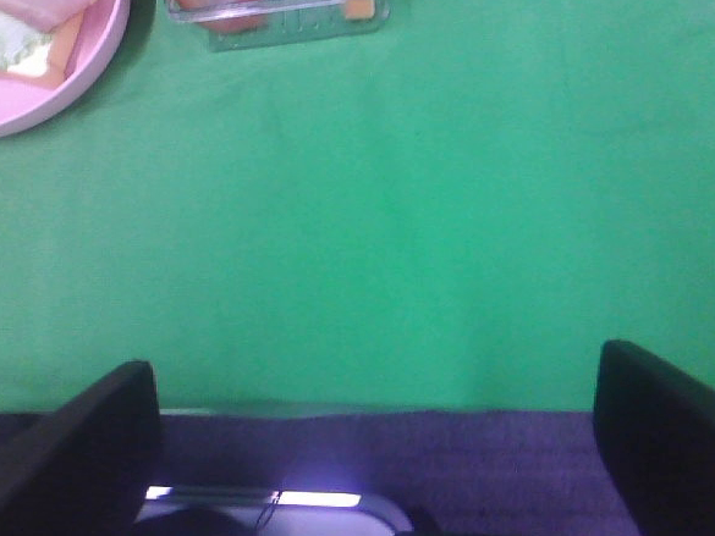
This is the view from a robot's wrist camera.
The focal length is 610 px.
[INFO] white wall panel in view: no
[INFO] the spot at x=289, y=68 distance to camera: 38.9 cm
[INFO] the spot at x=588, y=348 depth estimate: 32.9 cm
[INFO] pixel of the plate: x=86, y=75
